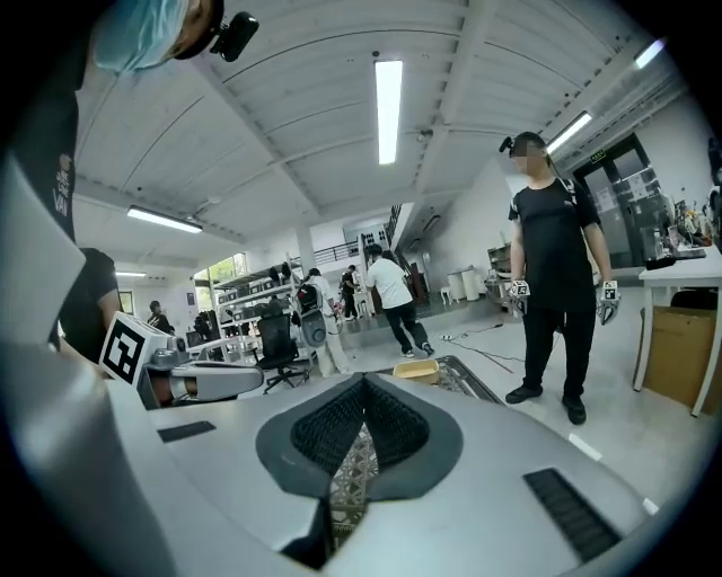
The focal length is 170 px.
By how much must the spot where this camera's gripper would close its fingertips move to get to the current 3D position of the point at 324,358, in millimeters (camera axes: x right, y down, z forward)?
(-533, 870, 2037)

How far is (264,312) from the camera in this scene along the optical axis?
254.0cm

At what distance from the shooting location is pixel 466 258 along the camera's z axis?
381.8 centimetres

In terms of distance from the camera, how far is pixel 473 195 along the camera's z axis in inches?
117.28

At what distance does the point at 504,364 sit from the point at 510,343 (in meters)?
0.516

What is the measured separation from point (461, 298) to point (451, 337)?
177.2cm

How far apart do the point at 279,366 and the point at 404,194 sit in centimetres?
361.0

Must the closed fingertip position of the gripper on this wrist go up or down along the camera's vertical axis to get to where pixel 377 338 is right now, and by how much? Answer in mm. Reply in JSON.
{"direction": "down", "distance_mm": 877}

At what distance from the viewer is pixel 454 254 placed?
170.86 inches

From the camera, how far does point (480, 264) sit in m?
3.337

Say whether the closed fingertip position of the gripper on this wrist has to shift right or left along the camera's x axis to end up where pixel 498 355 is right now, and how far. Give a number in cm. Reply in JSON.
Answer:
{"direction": "right", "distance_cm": 151.8}

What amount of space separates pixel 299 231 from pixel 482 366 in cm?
370.8

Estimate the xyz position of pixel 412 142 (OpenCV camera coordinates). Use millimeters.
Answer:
(655, -2042, 1879)

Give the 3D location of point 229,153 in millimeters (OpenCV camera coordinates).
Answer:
(-1554, -1565, 1327)

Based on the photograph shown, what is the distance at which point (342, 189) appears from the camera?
275.2cm

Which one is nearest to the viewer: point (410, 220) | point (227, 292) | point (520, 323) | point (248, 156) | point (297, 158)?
point (248, 156)

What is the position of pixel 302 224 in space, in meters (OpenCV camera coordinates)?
(-1.264, -1.327, 3.236)

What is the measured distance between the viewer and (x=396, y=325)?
7.258ft

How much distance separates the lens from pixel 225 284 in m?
2.850

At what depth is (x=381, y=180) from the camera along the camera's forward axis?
8.893 ft

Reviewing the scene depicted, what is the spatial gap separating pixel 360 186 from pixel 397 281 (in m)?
1.934

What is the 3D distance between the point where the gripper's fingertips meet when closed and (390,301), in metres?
2.014

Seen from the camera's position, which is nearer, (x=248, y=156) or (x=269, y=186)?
(x=248, y=156)

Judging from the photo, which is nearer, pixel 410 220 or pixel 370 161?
pixel 370 161

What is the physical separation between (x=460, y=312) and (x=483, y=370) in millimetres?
1726

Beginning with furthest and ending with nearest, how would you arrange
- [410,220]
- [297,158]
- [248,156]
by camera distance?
[410,220] > [297,158] > [248,156]

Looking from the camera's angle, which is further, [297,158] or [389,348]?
[389,348]
